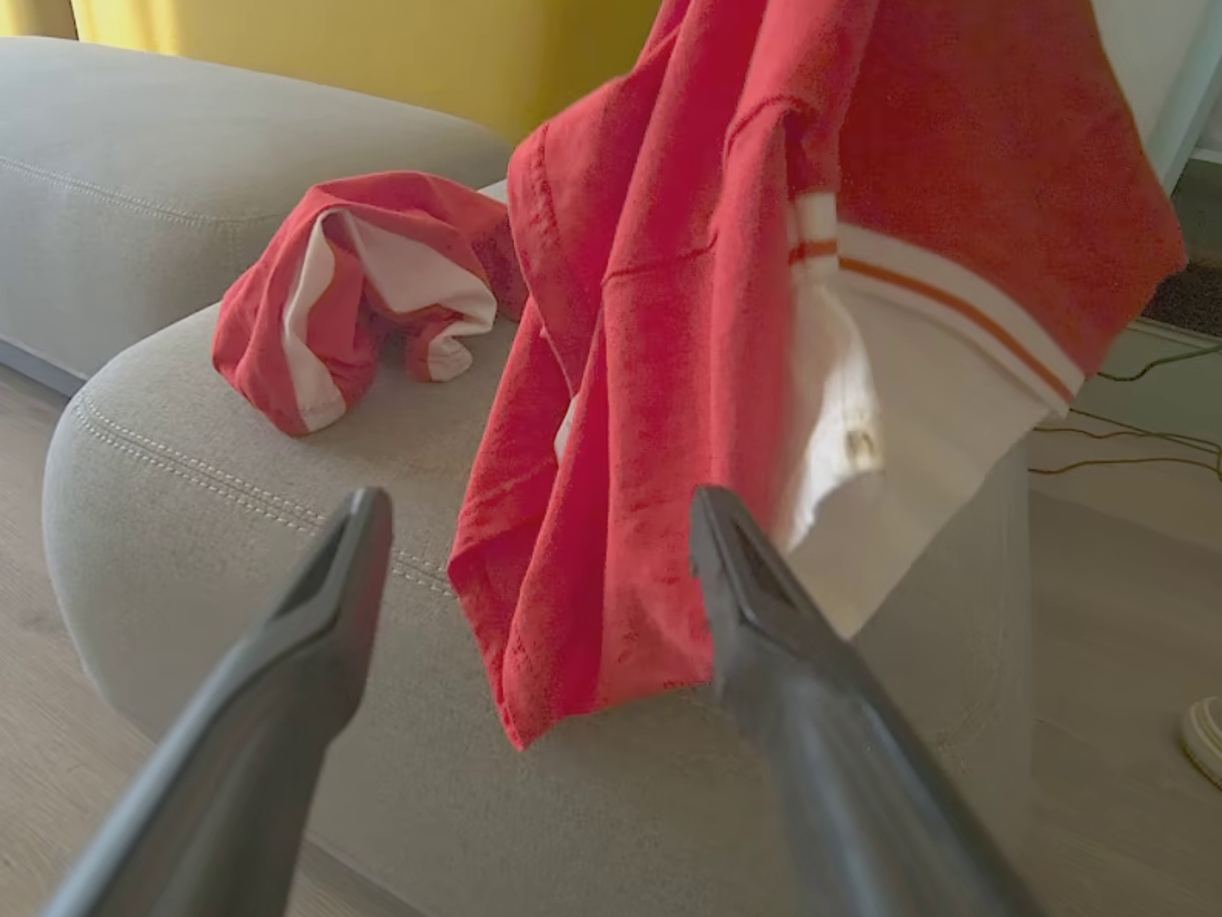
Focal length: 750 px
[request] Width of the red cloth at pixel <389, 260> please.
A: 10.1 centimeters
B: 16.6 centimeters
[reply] B
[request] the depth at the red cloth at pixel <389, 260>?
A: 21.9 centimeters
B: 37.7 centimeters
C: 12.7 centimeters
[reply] B
